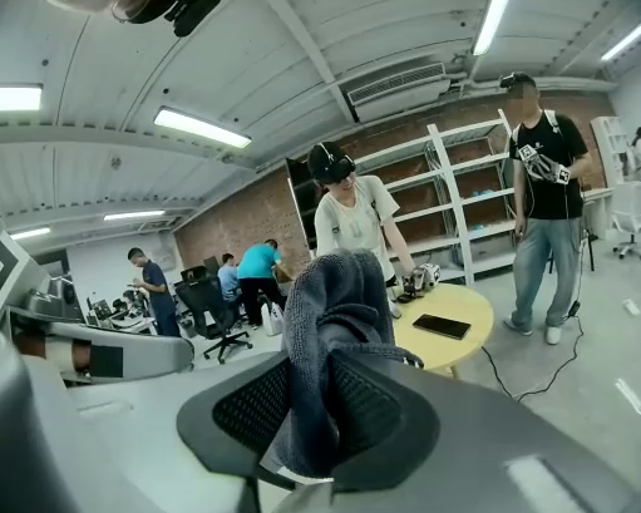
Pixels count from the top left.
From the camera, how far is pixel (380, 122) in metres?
2.32 metres
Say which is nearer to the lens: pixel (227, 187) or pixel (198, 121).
pixel (198, 121)
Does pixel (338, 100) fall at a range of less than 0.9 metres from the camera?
nope
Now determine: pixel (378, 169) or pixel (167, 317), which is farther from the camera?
pixel (378, 169)
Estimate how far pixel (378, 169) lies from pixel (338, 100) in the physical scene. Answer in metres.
1.07 metres
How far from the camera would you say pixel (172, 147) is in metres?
1.80 metres
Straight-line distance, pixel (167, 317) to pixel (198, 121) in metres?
2.10 metres
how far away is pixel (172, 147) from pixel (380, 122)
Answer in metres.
2.77 metres
